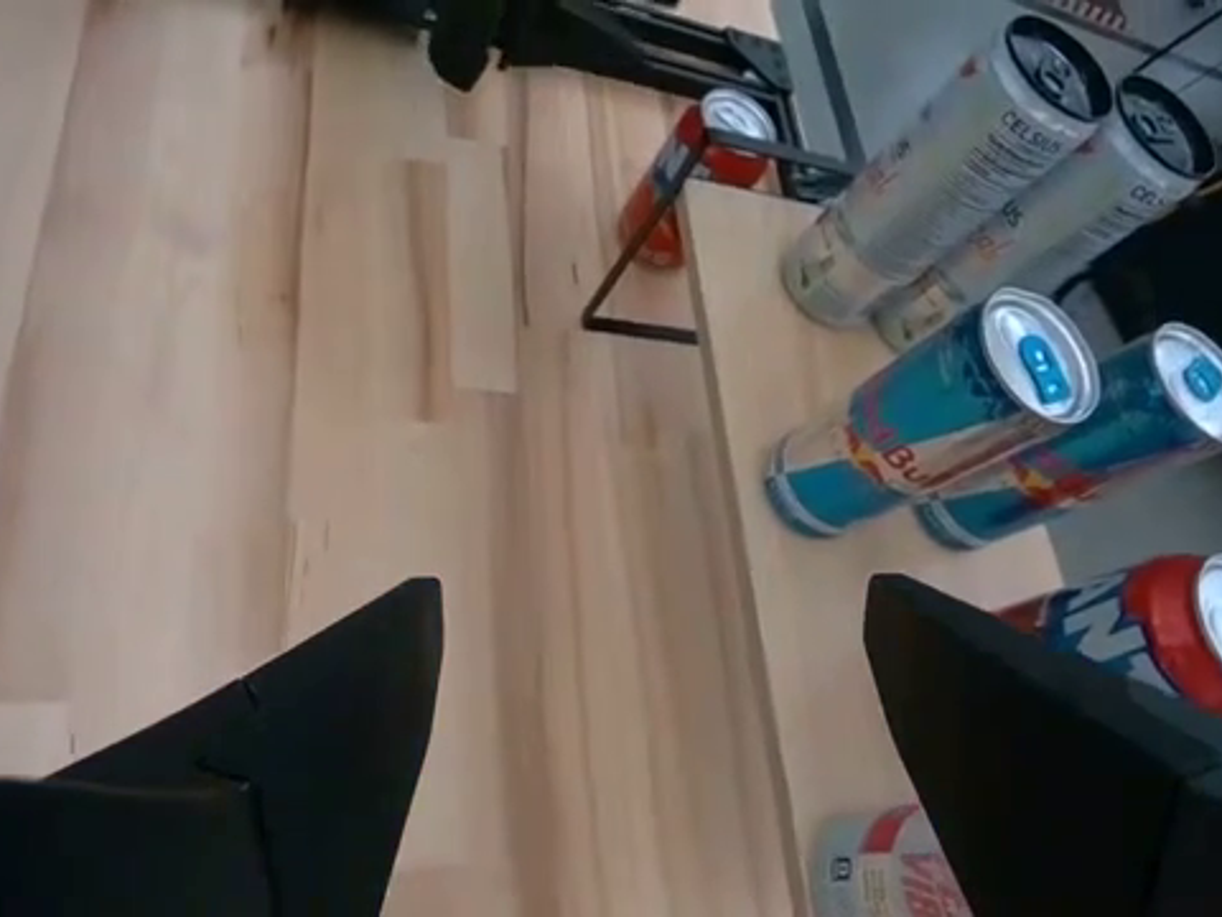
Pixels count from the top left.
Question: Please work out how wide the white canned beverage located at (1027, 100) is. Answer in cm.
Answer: ~5.2 cm

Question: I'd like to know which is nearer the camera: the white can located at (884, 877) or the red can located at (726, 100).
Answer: the white can

